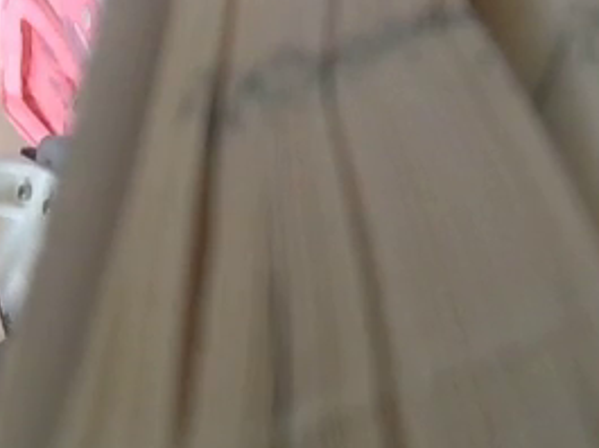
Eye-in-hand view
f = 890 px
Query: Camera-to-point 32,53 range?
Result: 58.3 cm
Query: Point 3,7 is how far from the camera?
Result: 58.8 cm
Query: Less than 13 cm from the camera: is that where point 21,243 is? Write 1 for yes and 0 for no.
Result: 0
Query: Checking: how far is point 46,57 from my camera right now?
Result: 56.6 cm
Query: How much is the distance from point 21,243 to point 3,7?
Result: 31.4 cm
